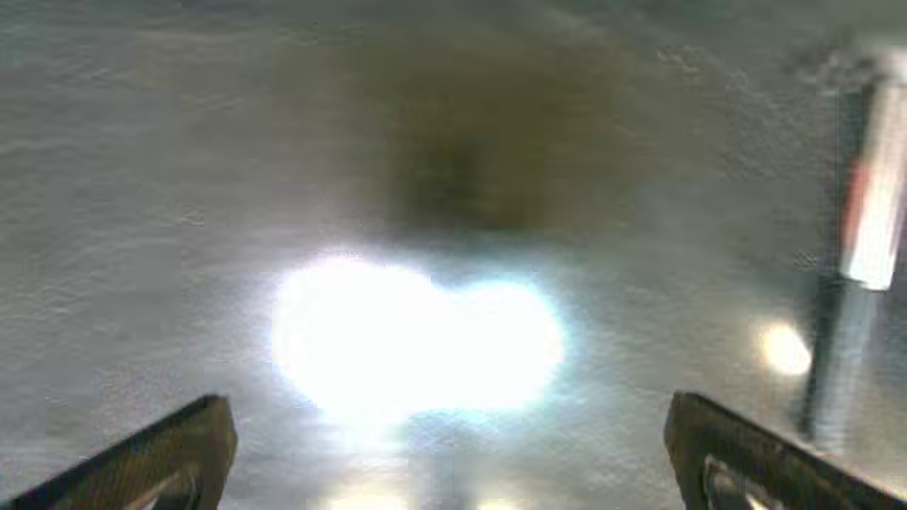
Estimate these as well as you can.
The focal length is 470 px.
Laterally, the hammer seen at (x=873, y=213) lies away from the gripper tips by 186 millimetres right.
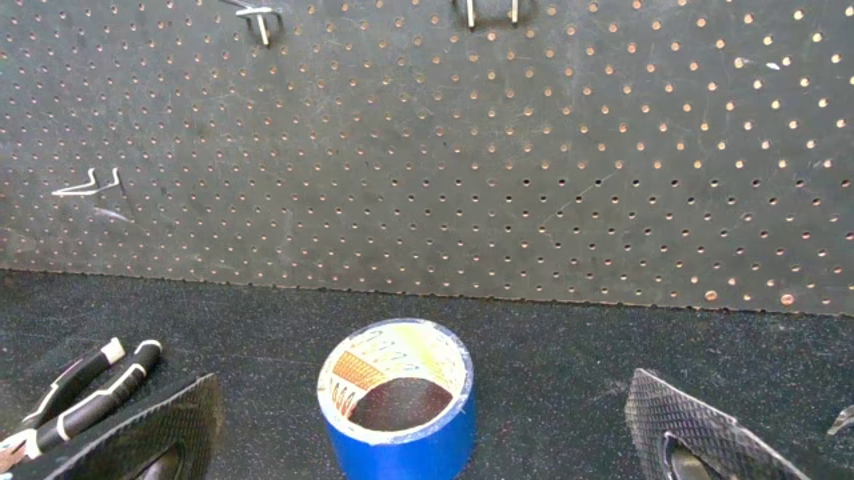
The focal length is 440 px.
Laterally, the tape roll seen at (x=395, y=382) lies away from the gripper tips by 24 millimetres left.
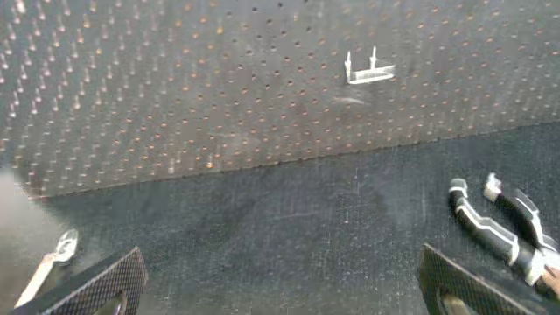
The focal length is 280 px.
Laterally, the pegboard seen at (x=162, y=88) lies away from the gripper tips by 143 millimetres left.
